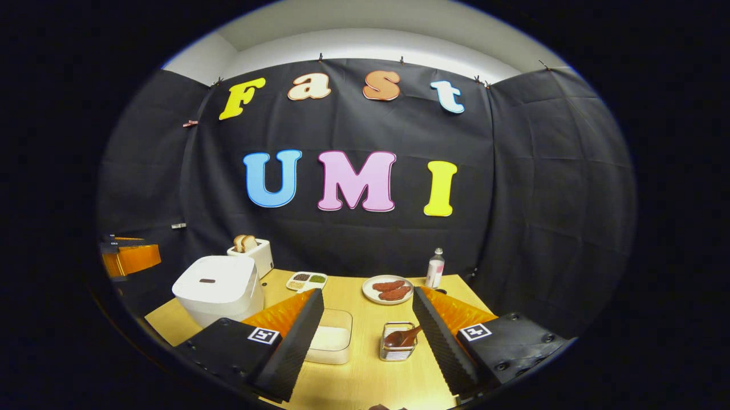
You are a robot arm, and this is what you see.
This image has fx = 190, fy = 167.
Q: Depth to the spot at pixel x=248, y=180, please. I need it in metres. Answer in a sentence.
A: The spot at pixel x=248, y=180 sits 0.790 m from the camera.
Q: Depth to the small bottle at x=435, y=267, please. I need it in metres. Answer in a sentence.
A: The small bottle at x=435, y=267 sits 0.659 m from the camera.
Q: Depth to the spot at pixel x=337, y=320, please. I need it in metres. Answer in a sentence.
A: The spot at pixel x=337, y=320 sits 0.477 m from the camera.
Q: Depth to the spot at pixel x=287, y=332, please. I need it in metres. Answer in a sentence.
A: The spot at pixel x=287, y=332 sits 0.069 m from the camera.
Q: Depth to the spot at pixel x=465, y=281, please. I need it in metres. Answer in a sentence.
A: The spot at pixel x=465, y=281 sits 0.992 m from the camera.
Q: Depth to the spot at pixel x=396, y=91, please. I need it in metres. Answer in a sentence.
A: The spot at pixel x=396, y=91 sits 0.808 m from the camera.
